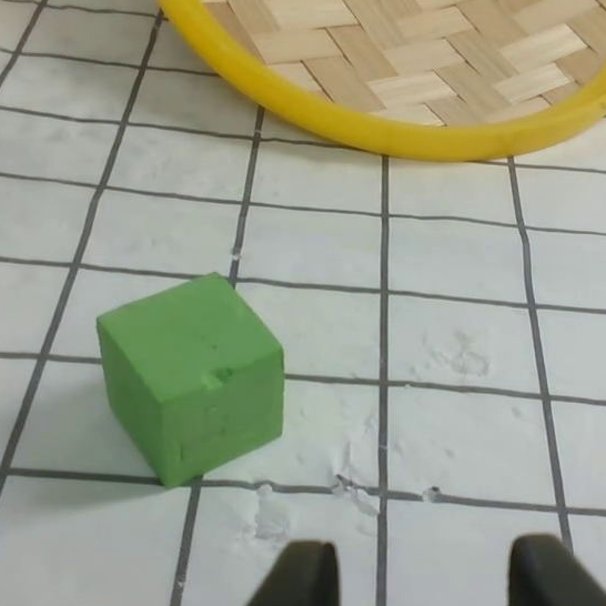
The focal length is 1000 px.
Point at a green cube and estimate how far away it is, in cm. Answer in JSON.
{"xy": [190, 349], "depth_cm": 24.2}
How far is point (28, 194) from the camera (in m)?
0.332
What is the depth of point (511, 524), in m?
0.258
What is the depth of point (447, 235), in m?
0.340
